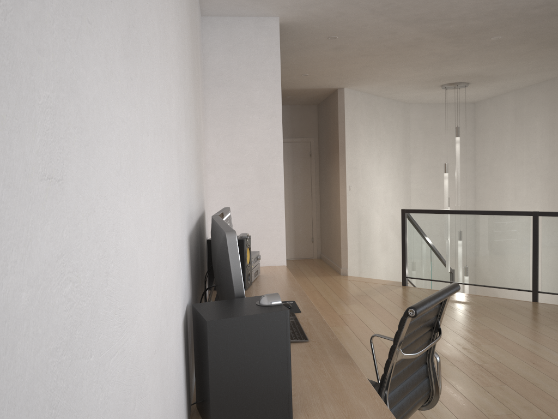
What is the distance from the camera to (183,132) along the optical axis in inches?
63.2

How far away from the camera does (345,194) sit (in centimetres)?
697

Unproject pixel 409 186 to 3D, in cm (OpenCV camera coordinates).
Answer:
(234, -42, 867)

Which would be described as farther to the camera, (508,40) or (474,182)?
(474,182)

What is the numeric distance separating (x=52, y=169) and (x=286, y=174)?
26.6 ft

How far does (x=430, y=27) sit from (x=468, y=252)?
2.80 meters

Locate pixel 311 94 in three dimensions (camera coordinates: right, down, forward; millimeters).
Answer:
(490, -1743, 7310)

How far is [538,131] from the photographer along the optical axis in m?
7.03

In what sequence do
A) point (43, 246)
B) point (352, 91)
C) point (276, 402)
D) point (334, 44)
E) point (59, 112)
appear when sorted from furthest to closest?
point (352, 91), point (334, 44), point (276, 402), point (59, 112), point (43, 246)

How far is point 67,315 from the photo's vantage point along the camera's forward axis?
0.38 metres

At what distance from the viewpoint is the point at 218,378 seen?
1.31 m

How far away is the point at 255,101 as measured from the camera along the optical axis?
3.78 m

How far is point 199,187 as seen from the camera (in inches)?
96.5

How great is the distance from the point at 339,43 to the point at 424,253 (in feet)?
9.55

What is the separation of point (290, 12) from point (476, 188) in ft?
20.7

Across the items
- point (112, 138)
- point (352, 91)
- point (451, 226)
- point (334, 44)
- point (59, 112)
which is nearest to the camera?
point (59, 112)

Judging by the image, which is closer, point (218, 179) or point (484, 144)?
point (218, 179)

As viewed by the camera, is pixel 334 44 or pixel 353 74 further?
pixel 353 74

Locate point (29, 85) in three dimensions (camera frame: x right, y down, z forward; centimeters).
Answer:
(-17, -8, 32)

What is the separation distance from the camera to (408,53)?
5.01 m

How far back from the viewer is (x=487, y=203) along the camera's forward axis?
844 cm

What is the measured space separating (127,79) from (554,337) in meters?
4.56

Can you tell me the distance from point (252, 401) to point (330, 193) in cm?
642
